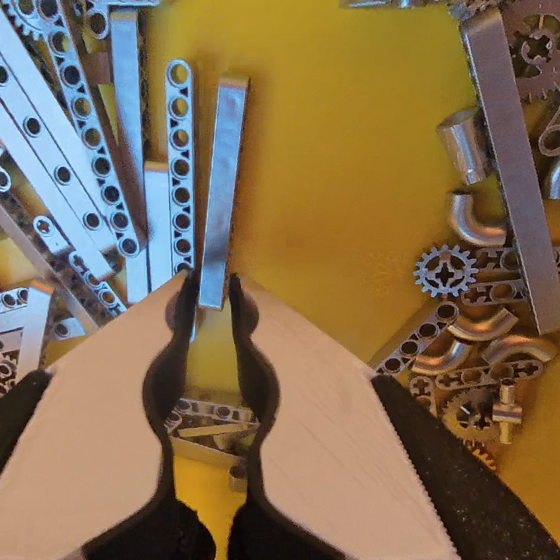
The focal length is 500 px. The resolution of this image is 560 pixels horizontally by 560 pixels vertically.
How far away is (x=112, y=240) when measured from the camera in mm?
157

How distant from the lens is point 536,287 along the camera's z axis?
0.481 feet

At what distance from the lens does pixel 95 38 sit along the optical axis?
0.137m

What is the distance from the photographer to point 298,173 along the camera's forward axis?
15.1cm

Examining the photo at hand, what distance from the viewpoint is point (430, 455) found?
81 mm

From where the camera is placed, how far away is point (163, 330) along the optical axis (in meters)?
0.105
